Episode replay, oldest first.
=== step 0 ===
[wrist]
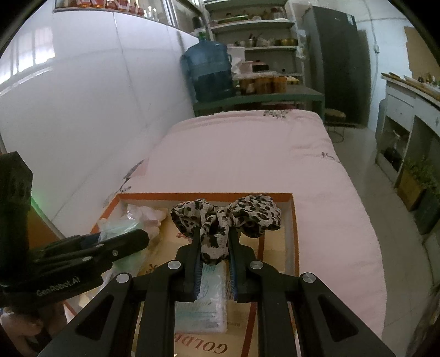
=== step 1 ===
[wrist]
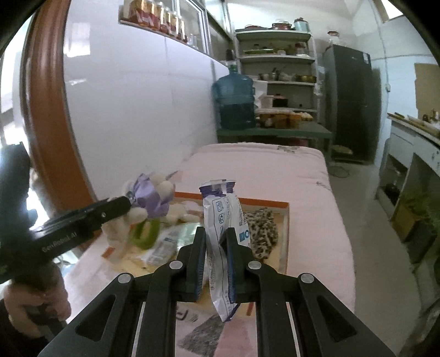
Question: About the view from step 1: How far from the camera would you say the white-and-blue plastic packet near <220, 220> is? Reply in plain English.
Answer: About 4.7 inches from the camera.

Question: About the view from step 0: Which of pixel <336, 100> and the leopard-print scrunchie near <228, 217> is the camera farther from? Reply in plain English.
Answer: My answer is pixel <336, 100>.

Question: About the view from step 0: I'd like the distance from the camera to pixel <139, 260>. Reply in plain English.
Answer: It's roughly 5.8 inches from the lens.

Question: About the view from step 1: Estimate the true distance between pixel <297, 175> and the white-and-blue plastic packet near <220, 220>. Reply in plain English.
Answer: I'd say 16.9 inches.

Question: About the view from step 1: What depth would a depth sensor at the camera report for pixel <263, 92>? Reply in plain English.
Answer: 51.1 inches.

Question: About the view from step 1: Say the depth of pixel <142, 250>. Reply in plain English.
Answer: Roughly 10.6 inches from the viewpoint.

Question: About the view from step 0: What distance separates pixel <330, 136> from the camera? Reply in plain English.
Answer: It's 55.2 inches away.

